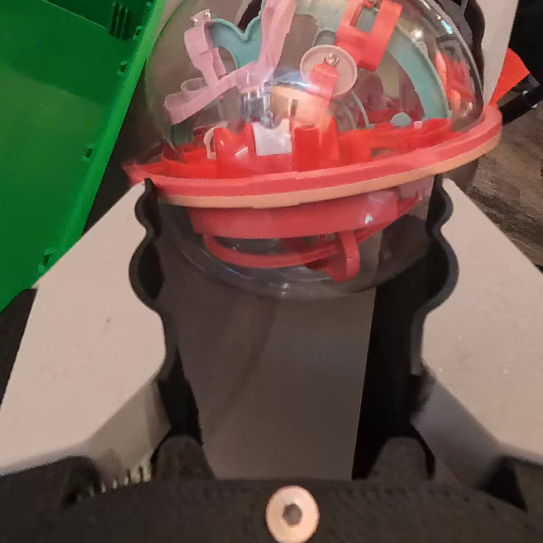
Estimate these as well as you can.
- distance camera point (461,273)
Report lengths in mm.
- About 89 mm.
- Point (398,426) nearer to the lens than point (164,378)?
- no
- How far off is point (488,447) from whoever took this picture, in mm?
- I'd say 62 mm.
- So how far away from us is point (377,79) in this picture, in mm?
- Around 134 mm.
